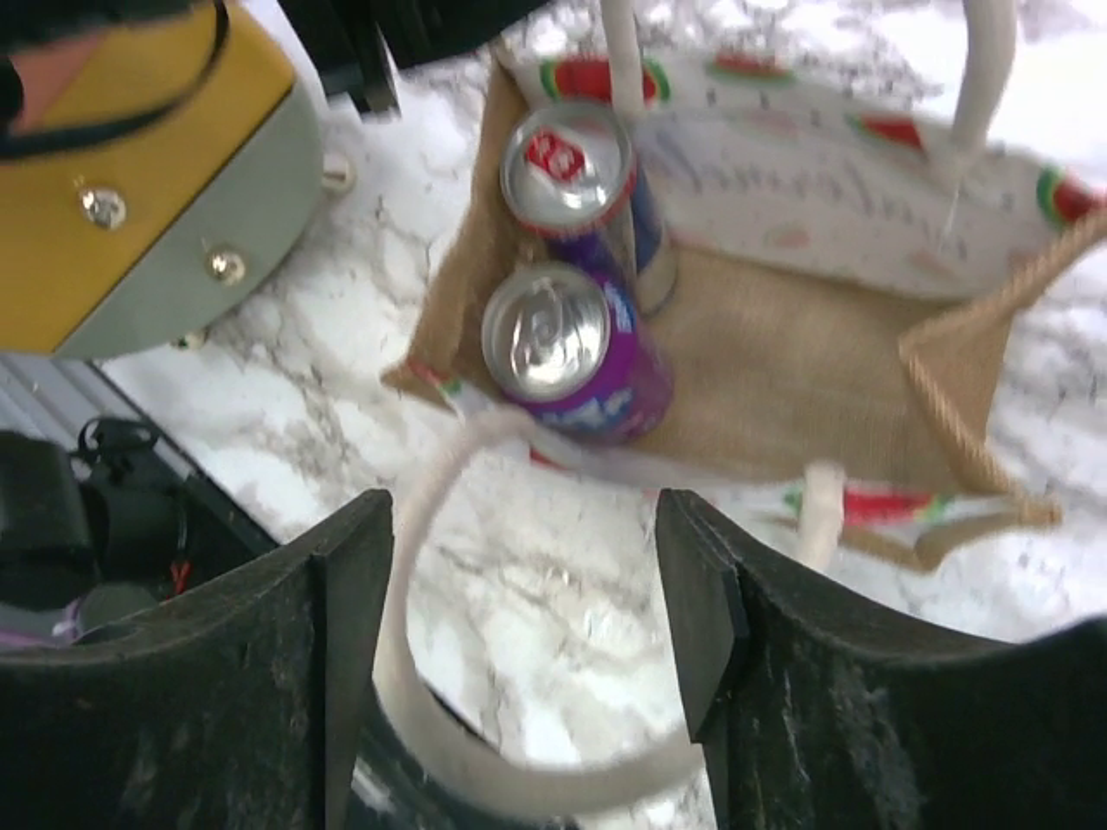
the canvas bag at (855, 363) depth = 33.2 cm
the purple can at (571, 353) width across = 6.2 cm
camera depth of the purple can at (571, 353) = 26.4 cm
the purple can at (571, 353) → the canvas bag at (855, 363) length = 15.6 cm
